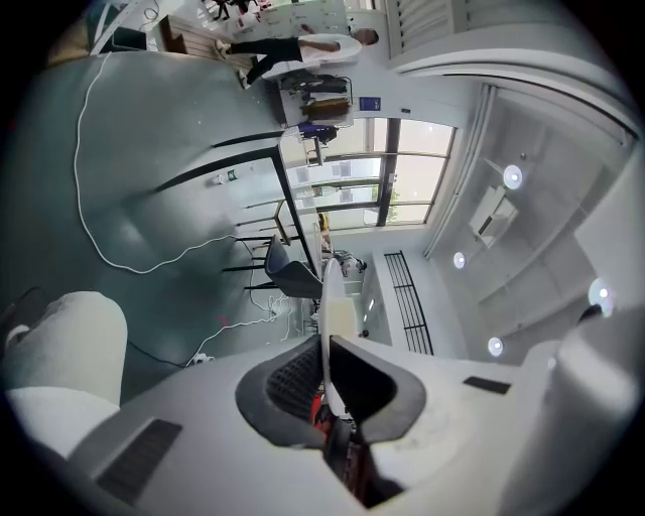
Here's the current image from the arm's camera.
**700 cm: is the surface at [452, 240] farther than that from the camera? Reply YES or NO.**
NO

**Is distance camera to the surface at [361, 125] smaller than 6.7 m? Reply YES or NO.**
YES

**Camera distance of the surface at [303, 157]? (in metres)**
The depth is 1.045 m.

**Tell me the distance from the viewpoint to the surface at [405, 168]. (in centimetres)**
Depth: 371.4 cm.

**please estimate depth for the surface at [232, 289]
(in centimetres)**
Looks like 116.8 cm.

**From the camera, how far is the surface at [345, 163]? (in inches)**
That's 147.2 in.

